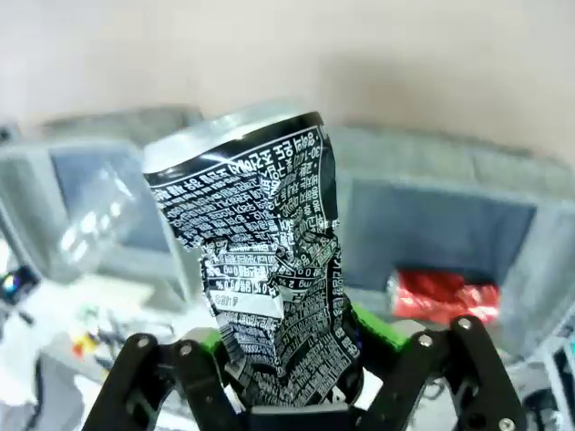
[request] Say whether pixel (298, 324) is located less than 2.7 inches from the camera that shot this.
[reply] no
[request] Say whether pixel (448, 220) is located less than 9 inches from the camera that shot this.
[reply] no
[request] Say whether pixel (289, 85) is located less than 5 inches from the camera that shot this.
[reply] no
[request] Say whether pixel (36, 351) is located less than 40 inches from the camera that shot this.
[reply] yes
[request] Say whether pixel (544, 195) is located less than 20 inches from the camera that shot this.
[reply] yes
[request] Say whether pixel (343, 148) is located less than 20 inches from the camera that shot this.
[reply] yes
